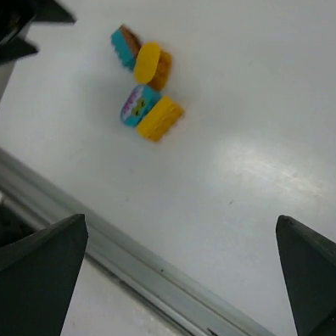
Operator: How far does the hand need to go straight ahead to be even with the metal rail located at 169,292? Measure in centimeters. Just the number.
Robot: 8.8
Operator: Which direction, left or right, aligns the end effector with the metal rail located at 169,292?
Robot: left
